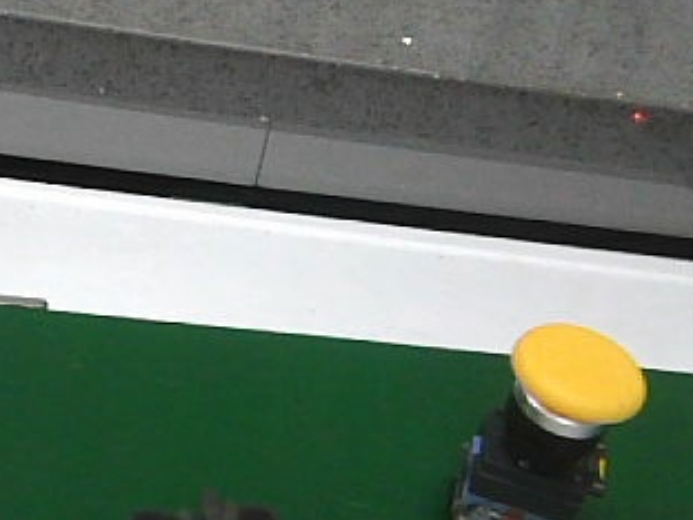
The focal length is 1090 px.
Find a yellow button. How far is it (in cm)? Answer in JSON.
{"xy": [583, 378], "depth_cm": 32.5}
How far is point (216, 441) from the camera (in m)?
0.381
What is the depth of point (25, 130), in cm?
58.4
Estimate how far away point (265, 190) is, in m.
0.614
